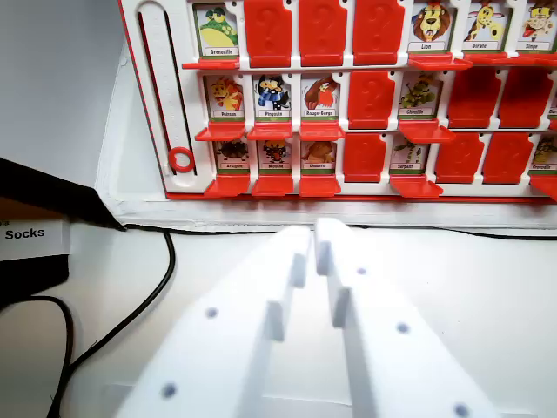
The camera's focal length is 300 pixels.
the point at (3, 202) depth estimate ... 9.2 inches
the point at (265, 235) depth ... 9.7 inches
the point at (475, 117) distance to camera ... 7.8 inches
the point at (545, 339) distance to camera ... 8.3 inches
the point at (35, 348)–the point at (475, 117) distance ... 14.1 inches
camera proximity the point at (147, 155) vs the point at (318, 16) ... the point at (318, 16)
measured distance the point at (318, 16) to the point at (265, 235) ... 6.2 inches
